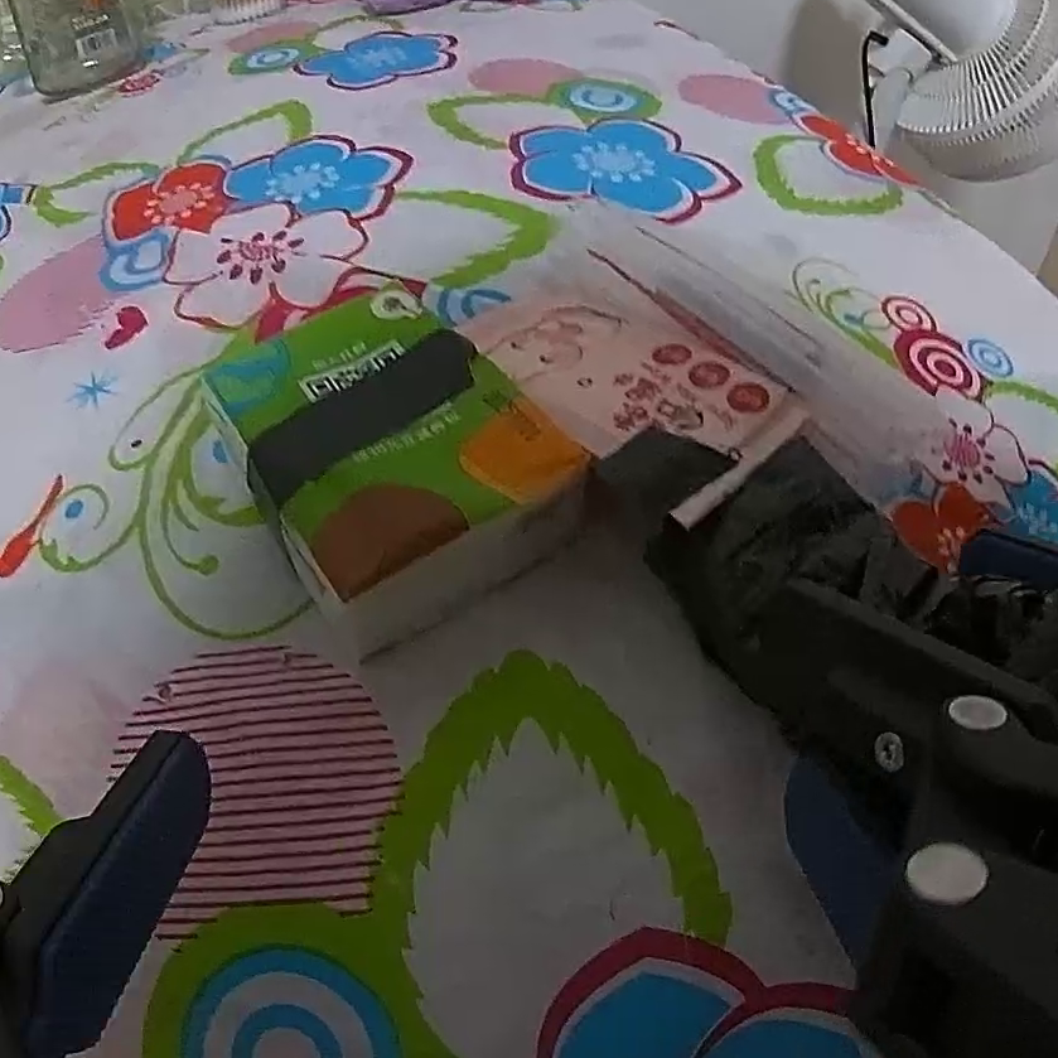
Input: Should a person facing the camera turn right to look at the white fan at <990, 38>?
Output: no
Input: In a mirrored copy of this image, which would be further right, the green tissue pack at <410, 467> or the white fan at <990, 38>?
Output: the green tissue pack
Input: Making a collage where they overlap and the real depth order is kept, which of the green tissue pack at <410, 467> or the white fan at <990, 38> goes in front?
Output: the green tissue pack
